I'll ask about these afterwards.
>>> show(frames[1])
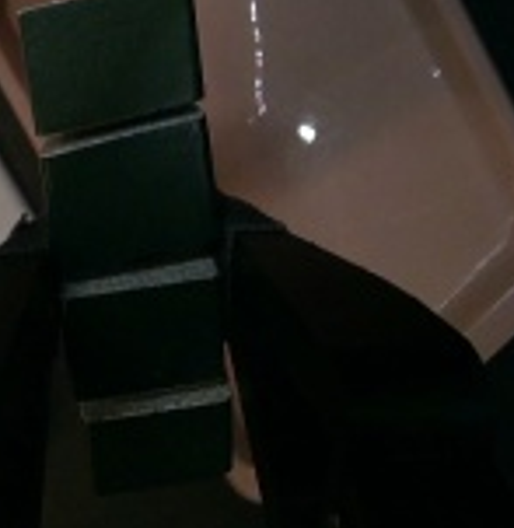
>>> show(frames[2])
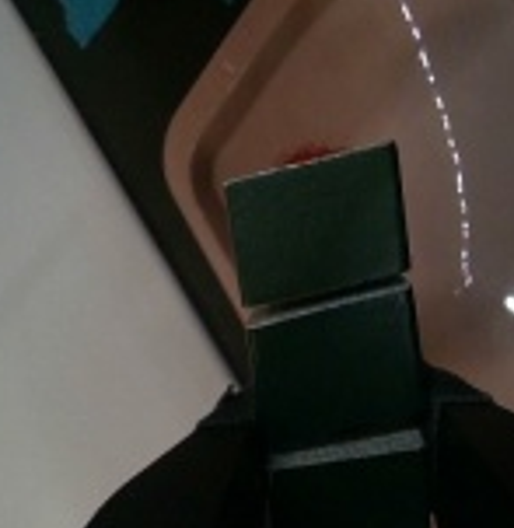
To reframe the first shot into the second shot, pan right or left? left
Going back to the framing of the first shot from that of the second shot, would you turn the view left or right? right
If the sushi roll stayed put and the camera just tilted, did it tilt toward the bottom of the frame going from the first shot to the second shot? no
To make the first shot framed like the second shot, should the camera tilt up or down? up
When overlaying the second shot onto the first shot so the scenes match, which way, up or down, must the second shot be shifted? up
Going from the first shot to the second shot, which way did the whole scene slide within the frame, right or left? right
